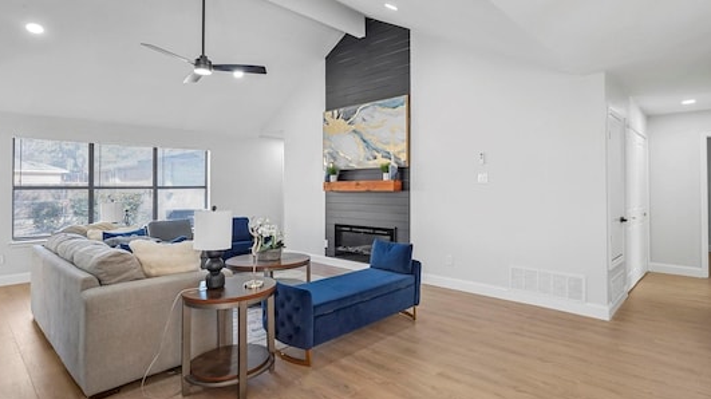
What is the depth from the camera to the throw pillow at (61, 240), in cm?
362.9
